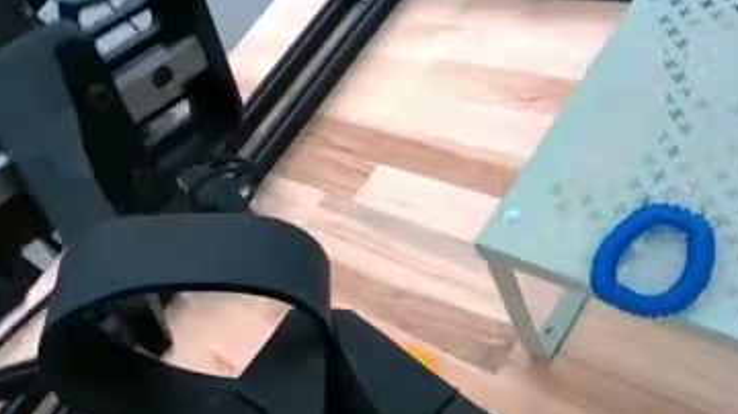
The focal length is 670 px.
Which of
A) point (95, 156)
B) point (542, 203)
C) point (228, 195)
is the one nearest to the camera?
point (95, 156)

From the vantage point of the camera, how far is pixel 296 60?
28.32 inches

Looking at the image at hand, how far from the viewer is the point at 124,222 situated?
3.94 inches

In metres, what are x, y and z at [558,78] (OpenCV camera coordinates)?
(0.157, -0.108, 0.601)

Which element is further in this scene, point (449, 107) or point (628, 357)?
point (449, 107)

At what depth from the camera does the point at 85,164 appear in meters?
0.14

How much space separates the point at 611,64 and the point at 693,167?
85 millimetres

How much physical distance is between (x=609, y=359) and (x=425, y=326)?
0.399 feet

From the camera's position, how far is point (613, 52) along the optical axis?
40.9 cm

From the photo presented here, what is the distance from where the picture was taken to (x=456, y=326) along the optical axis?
19.32 inches

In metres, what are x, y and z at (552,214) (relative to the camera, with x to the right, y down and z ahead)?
(0.091, 0.004, 0.357)

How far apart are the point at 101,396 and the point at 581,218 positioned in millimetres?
280

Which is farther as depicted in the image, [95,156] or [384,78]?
[384,78]

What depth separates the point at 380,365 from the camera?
0.08 metres

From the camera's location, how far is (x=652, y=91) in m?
0.38

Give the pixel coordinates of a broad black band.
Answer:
(187, 269)

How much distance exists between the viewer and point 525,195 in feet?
1.21

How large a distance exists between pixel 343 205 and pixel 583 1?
0.29 meters
